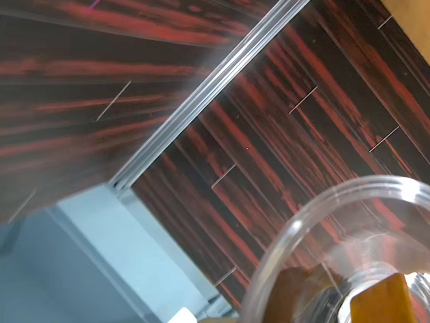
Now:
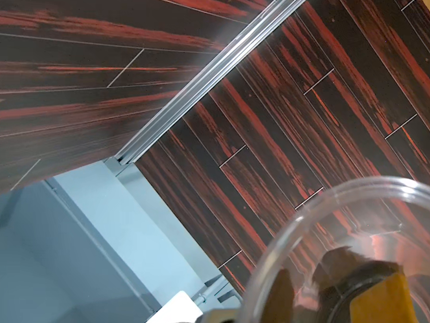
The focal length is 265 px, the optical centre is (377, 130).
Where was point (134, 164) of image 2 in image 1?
[130, 188]
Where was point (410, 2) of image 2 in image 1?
[386, 22]
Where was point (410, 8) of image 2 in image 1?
[386, 27]
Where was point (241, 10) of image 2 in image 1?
[224, 38]
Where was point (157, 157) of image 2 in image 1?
[151, 181]
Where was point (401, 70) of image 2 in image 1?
[381, 85]
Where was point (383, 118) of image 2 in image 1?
[366, 132]
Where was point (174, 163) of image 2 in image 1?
[168, 185]
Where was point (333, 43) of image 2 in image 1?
[315, 62]
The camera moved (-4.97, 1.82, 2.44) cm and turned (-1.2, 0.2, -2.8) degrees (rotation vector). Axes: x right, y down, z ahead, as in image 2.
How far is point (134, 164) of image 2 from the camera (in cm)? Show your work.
Same point in image 1: (130, 188)
Lens distortion: small
With the camera's turn undone = (130, 188) rotated by (1.2, -0.2, 2.8) degrees = (127, 170)
Parallax in x = 127 - 134 = -7 px, too small to triangulate
Depth ≈ 83.2 cm
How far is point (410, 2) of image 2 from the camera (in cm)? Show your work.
Same point in image 1: (386, 22)
Lens distortion: small, but non-square pixels can throw off triangulation
Depth ≈ 67.5 cm
